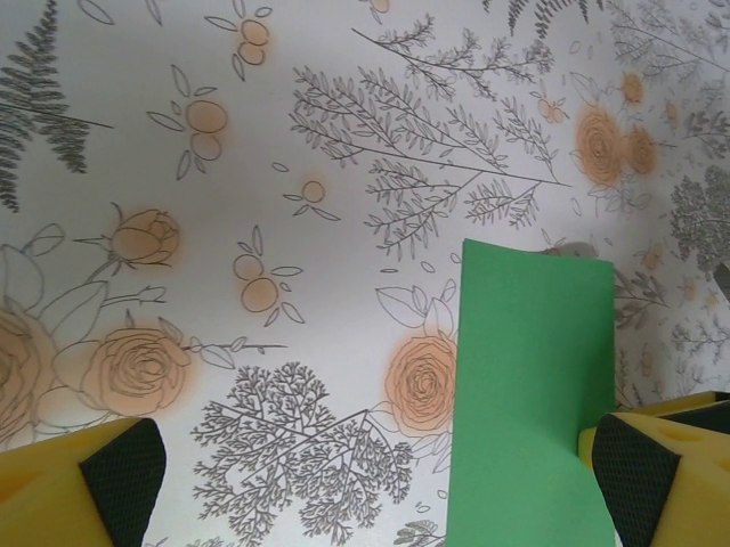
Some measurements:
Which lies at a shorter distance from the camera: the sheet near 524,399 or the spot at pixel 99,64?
I'd say the spot at pixel 99,64.

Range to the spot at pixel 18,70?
That's 12.1 cm.

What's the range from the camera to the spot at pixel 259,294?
About 15.0 cm from the camera.

